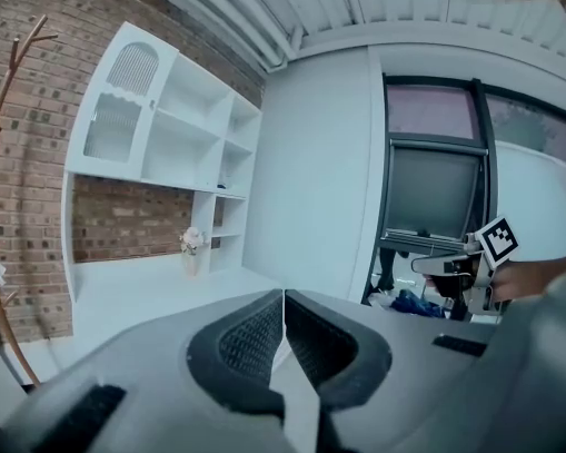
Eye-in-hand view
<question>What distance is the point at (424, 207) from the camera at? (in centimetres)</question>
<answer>118.1 cm</answer>
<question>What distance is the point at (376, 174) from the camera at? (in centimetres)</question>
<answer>99.4 cm</answer>
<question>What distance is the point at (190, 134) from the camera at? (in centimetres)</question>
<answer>78.9 cm</answer>
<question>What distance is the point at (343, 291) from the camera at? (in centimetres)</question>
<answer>114.5 cm</answer>
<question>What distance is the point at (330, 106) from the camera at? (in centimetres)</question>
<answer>111.2 cm</answer>
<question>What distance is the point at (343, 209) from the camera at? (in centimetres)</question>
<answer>112.5 cm</answer>
